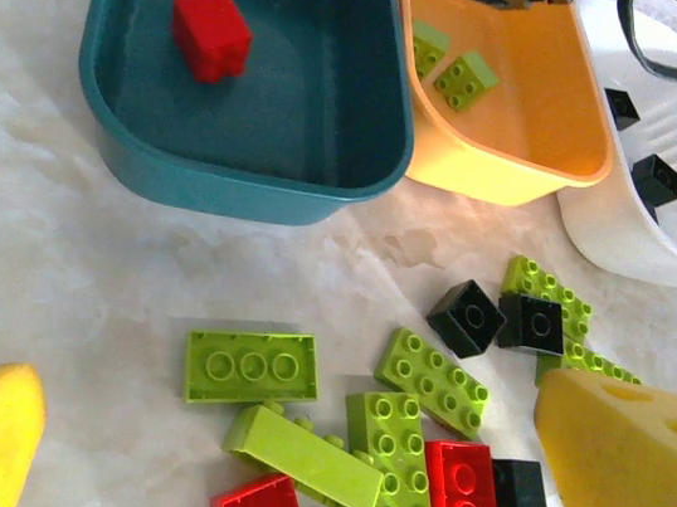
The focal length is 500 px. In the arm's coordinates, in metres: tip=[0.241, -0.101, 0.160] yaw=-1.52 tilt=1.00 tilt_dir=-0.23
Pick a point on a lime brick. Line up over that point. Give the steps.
Lime brick: pixel (252, 365)
Where the gripper would land: (150, 435)
Error right in the image ≈ 0.041 m
Error up in the image ≈ 0.031 m
Image right, in the arm's axes = (cos(yaw), sin(yaw)) = (cos(-1.52), sin(-1.52)) = (0.051, -0.999)
Image up, in the arm's axes = (-sin(yaw), cos(yaw)) = (0.999, 0.051)
Move = error right · image right + error up · image up = 0.041 · (0.051, -0.999) + 0.031 · (0.999, 0.051) = (0.033, -0.039) m
Target = tip + move = (0.241, -0.101) + (0.033, -0.039) = (0.274, -0.140) m
Distance to move = √(0.033² + (-0.039)²) = 0.051 m
Lined up already (within 0.02 m)? 0.051 ≥ 0.02, so no
